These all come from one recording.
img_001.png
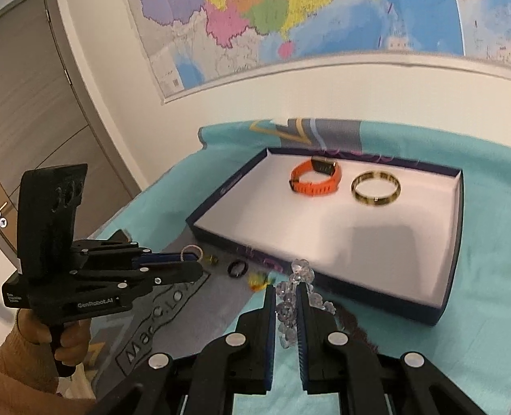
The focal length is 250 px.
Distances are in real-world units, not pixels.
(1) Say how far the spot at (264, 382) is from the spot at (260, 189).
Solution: approximately 30.3 cm
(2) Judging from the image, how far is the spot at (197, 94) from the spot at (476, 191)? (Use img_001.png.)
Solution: approximately 62.7 cm
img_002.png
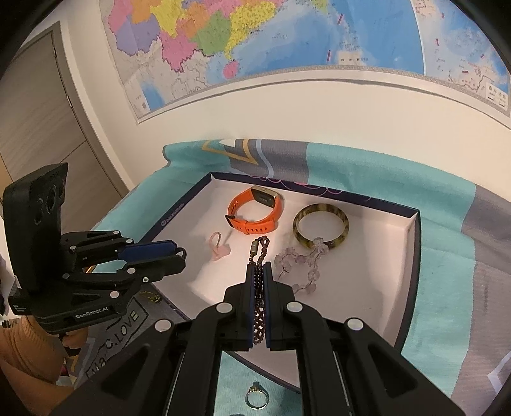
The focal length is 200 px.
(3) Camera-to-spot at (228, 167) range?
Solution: approximately 38.9 cm
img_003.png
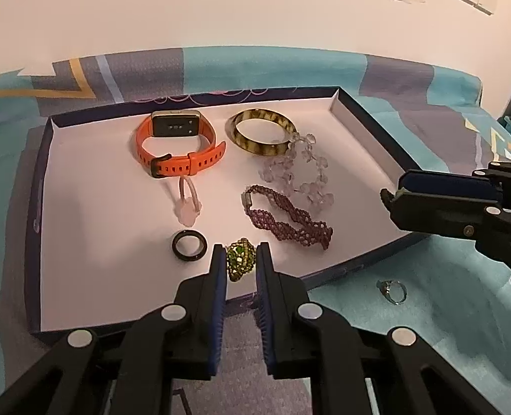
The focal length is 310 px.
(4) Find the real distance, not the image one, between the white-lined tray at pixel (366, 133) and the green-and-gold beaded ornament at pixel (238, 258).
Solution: approximately 22.4 cm
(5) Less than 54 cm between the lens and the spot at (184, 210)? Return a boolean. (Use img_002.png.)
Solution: true
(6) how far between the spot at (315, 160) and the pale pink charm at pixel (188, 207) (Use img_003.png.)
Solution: approximately 12.3 cm
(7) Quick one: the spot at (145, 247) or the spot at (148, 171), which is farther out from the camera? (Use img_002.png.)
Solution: the spot at (148, 171)
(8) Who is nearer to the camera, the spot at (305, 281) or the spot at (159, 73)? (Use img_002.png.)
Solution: the spot at (305, 281)
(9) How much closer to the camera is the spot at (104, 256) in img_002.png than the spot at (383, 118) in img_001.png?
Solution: 17.9 cm
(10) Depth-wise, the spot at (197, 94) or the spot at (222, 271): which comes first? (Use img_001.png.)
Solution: the spot at (222, 271)
